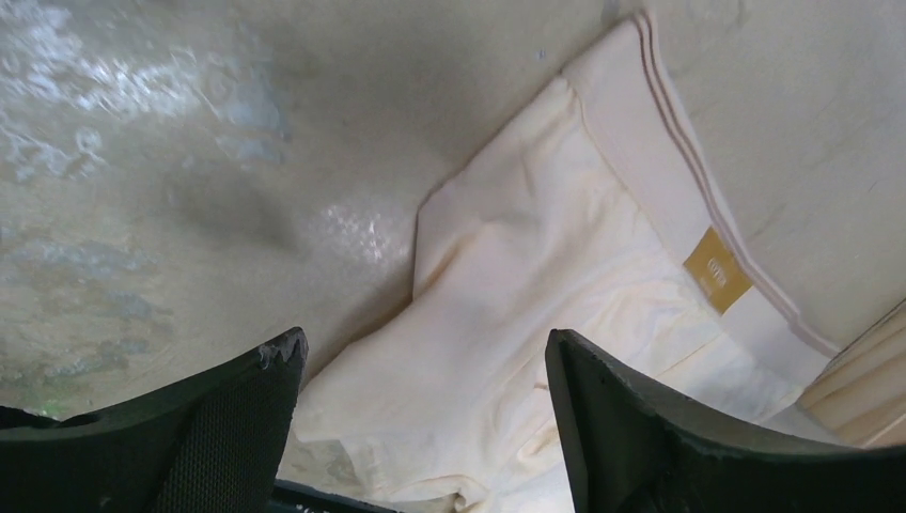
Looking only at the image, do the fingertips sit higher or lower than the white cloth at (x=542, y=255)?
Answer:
In the image, the fingertips appear lower than the white cloth at (x=542, y=255).
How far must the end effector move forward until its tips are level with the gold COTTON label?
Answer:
Around 79 mm to go.
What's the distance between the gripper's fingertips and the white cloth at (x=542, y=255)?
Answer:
Around 77 mm, I'd say.
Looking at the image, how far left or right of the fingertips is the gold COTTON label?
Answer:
It's 141 mm to the right.
